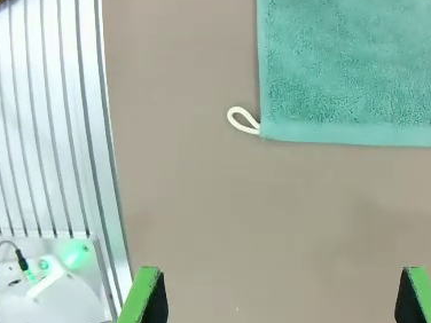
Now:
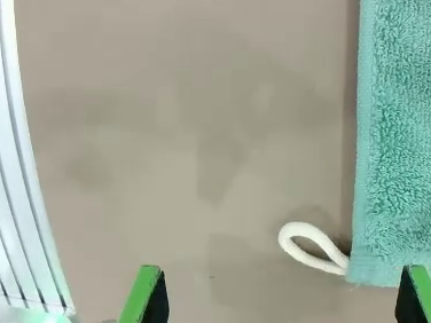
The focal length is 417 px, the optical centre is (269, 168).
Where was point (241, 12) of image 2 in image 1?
[209, 14]
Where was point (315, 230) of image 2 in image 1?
[243, 110]
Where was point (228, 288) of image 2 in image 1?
[203, 146]
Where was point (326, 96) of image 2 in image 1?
[244, 47]
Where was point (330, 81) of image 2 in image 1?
[246, 41]
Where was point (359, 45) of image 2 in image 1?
[257, 25]
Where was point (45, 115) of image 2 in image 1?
[116, 63]
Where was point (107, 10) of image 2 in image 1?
[151, 14]
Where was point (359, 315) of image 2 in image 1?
[269, 159]
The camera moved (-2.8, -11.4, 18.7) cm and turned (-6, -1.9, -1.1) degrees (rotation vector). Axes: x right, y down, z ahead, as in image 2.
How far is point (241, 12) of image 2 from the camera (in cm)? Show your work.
Match in image 1: (209, 14)
Lens distortion: too large to triangulate
Depth ≈ 14.3 cm
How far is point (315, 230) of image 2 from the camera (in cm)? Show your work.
Match in image 1: (243, 110)
Lens distortion: small
Corrected for the turn = (243, 110) rotated by (6, 1.9, 1.1) degrees = (258, 64)
Disparity in y = 64 - 230 = -166 px
Pixels from centre = 64 - 168 = -104 px
Depth = (focal length * move down - pixels from centre * move ahead) / disparity = (417 * (-11.4) - (-104) * 18.7) / (-166) = (-4753.8 - (-1944.8)) / (-166) = -2809 / (-166) = 16.9 cm
